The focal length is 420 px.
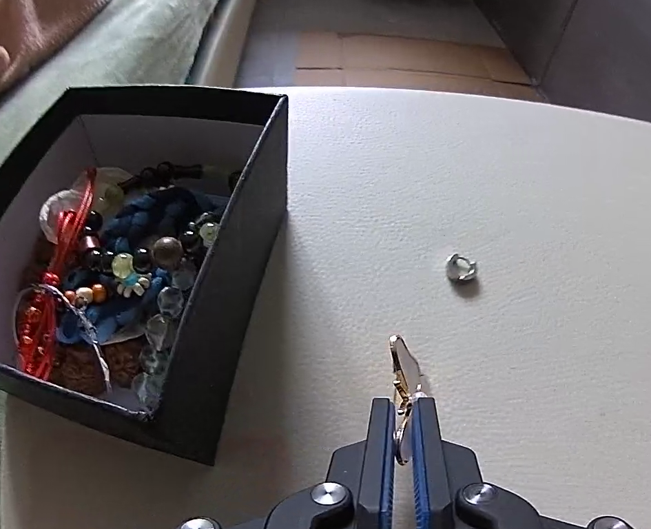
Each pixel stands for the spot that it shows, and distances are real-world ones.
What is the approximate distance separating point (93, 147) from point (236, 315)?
0.097 metres

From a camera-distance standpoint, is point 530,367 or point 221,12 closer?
point 530,367

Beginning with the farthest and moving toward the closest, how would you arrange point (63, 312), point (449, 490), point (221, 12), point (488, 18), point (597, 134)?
1. point (488, 18)
2. point (221, 12)
3. point (597, 134)
4. point (63, 312)
5. point (449, 490)

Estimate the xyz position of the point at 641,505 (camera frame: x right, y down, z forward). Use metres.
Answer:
(0.120, 0.094, 0.111)

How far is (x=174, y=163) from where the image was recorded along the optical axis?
15.7 centimetres

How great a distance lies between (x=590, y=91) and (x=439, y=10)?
2.499ft

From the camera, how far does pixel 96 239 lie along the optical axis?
13.4 centimetres

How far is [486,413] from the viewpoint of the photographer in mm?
137

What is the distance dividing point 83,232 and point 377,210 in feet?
0.404

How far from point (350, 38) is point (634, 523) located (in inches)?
51.58

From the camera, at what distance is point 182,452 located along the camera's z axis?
10.8 centimetres

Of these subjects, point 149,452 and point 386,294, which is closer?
point 149,452

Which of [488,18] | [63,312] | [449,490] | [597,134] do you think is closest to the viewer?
[449,490]

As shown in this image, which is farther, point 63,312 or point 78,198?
point 78,198

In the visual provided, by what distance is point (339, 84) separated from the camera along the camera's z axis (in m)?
1.003

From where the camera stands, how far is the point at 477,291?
166mm

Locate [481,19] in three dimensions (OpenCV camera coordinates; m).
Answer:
(0.536, -0.935, 1.320)

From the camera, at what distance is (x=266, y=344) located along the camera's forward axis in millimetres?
152

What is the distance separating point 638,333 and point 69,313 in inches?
8.93

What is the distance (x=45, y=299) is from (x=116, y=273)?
2.8cm

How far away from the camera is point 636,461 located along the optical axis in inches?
4.78

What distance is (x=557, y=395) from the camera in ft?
0.459

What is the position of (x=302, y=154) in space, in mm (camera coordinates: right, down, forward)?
(-12, -55, 207)
